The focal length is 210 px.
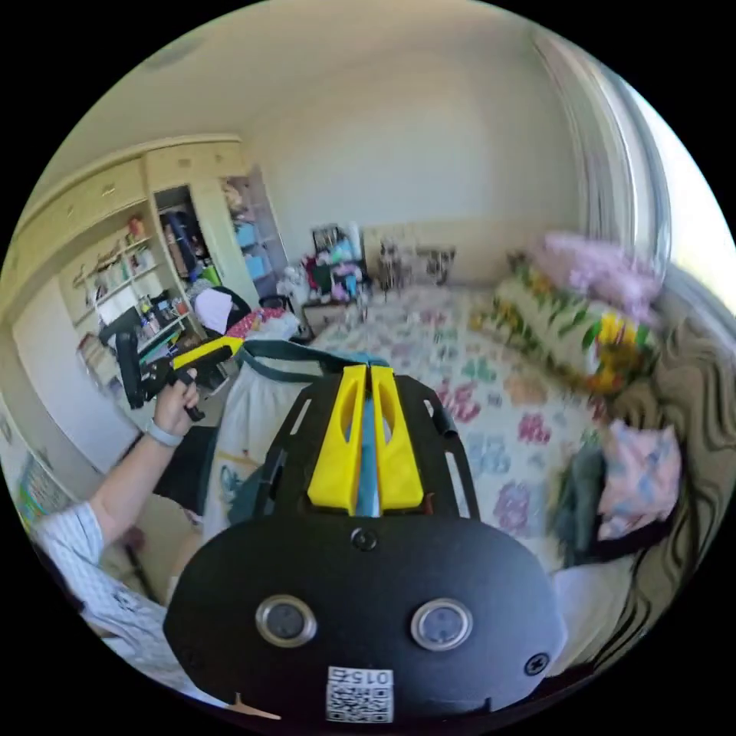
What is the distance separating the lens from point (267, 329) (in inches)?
65.21

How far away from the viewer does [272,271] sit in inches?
106.65

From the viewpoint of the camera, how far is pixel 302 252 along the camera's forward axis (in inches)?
93.49

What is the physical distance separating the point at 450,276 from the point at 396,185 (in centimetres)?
102.8

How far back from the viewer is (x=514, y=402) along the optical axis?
75.6 cm

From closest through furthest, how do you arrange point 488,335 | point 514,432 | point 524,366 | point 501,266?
point 514,432
point 524,366
point 488,335
point 501,266

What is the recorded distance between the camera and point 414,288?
5.599ft

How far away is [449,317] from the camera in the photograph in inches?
55.51

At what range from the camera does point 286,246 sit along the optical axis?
239.9 centimetres

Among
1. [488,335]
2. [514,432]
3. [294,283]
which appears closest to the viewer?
[514,432]

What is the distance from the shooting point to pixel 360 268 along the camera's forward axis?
2066mm

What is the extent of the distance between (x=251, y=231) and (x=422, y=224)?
2.266 m

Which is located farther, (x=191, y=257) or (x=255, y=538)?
(x=191, y=257)

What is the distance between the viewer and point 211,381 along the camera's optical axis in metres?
2.132

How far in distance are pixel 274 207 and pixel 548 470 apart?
3409mm

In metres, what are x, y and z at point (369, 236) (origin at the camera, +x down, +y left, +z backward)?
(-1.407, -0.021, -1.924)

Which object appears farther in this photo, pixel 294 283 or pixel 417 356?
pixel 294 283

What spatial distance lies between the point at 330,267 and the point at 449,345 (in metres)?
1.468

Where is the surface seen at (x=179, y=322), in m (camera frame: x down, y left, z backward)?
(-0.573, 2.080, -1.774)

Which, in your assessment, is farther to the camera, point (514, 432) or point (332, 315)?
point (332, 315)

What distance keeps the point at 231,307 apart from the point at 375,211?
1.686 m

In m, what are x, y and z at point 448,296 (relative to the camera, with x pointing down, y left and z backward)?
(-0.631, -0.663, -1.589)

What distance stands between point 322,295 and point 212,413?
1725mm
